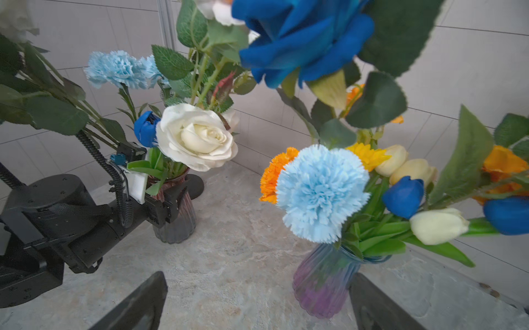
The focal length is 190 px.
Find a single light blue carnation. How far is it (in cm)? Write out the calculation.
Pixel: (320, 191)
Endpoints: (290, 230), (350, 151)
Span in pixels = √((350 - 290)² + (230 - 151)²) = 99 px
Real span ≈ 6.9 cm
Depth = focal length · real span / span in pixels = 190 · 6.9 / 99 = 13.2 cm
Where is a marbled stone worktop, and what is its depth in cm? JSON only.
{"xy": [229, 257], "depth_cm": 45.6}
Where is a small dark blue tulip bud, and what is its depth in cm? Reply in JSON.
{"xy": [145, 129], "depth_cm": 21.3}
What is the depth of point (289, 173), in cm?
15.0
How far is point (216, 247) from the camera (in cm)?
47.3
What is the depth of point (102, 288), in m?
0.385
